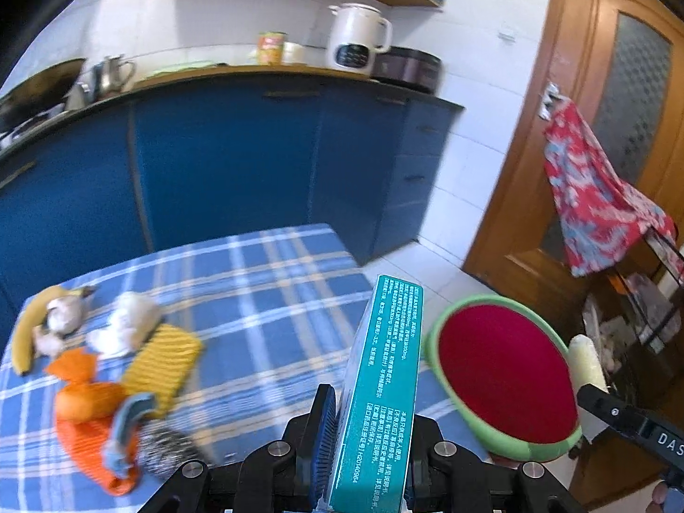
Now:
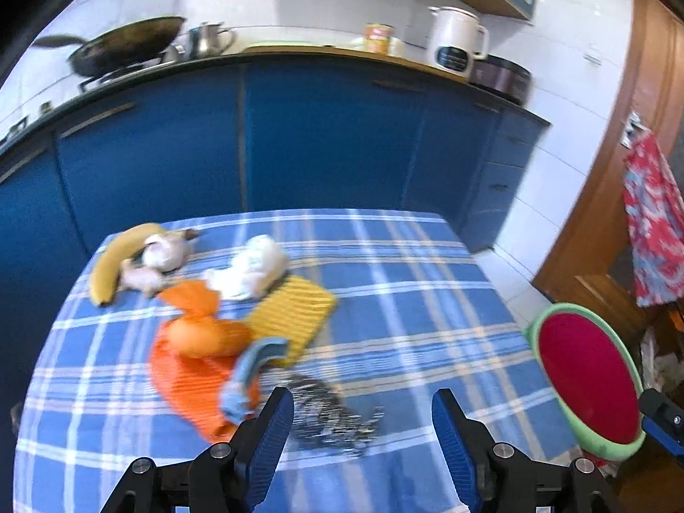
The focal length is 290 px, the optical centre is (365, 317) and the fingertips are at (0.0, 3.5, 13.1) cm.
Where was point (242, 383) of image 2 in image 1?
[117, 441]
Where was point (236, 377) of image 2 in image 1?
[113, 436]
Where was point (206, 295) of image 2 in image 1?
[83, 361]
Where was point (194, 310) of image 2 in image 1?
[73, 379]
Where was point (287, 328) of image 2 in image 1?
[156, 380]
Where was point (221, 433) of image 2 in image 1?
[115, 486]
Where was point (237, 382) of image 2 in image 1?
[114, 440]
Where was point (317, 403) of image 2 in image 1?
[171, 456]
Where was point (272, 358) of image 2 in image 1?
[145, 412]
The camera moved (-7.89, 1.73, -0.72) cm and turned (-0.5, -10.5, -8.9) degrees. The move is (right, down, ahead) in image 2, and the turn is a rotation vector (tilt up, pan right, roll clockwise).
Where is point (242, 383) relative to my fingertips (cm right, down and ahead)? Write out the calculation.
Same point in image 1: (117, 441)
Lens distortion: too large to triangulate
Depth ≈ 16.9 cm
Right of the camera ≈ -7.8 cm
Down from the camera ≈ 4.2 cm
From the fingertips = (right, down, depth) - fingertips = (-7.8, 4.2, 16.9) - (0.0, 3.5, 13.1) = (-7.8, 0.7, 3.8) cm
Between the fingers? no
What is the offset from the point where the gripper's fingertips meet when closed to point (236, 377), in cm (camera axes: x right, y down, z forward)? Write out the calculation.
Same point in image 1: (113, 436)
Lens distortion: too large to triangulate
Depth ≈ 17.1 cm
Right of the camera ≈ -8.3 cm
Down from the camera ≈ 3.9 cm
From the fingertips = (right, down, depth) - fingertips = (-8.3, 3.9, 17.1) - (0.0, 3.5, 13.1) = (-8.3, 0.4, 4.0) cm
Between the fingers? no
